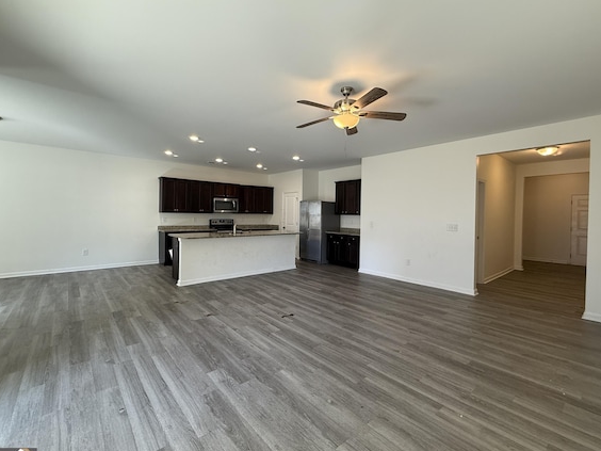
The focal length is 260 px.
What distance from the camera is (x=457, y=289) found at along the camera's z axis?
4735 mm

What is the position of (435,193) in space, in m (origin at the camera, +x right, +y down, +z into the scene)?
(2.64, -0.64, 4.97)

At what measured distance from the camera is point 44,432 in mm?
1641

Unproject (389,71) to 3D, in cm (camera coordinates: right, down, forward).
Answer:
(84, -144, 235)

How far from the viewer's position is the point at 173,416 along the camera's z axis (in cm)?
180

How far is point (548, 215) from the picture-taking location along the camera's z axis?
753 cm

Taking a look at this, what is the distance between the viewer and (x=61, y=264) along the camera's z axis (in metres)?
5.82

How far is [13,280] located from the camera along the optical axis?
505cm

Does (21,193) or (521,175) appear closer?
(21,193)

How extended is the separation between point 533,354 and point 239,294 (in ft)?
12.7

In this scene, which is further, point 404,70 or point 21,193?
point 21,193

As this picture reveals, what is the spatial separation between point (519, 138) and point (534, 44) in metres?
2.60

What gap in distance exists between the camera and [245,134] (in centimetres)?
443

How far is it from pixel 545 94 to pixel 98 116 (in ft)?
18.7

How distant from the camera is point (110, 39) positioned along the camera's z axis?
1984mm

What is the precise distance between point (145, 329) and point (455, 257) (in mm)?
5050

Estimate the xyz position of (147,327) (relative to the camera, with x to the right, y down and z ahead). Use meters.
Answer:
(-1.84, 1.22, 3.14)

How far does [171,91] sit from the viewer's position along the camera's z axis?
9.26ft

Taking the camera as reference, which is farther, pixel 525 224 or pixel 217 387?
pixel 525 224

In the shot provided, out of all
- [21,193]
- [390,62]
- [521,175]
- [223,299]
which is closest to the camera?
[390,62]

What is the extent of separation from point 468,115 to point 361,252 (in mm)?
3700

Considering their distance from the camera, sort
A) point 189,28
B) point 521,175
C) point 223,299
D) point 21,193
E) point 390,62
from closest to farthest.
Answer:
point 189,28
point 390,62
point 223,299
point 21,193
point 521,175

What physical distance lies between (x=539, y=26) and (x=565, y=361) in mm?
2965
